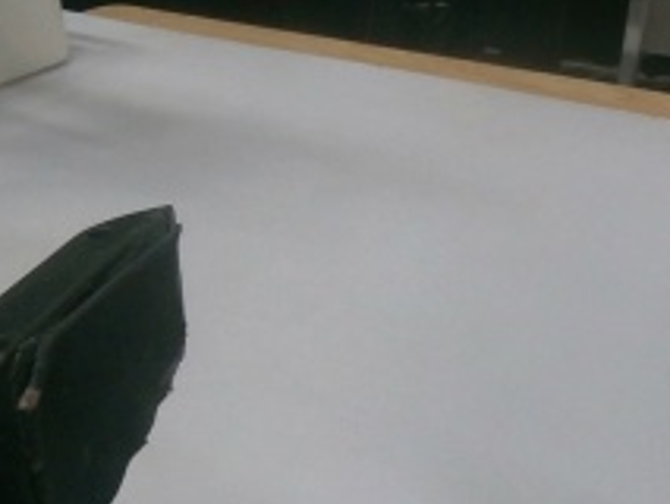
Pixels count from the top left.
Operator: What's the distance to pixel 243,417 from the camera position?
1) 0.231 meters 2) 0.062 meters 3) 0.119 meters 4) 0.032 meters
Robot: 1
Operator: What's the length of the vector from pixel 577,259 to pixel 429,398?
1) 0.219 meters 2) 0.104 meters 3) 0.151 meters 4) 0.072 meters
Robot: 2
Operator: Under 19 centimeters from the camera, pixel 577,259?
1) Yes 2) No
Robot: 2
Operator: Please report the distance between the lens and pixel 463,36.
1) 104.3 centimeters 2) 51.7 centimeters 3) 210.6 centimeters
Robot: 3
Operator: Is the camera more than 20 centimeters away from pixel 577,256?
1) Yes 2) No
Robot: 1
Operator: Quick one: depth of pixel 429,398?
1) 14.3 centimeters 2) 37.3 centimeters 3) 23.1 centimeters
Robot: 3
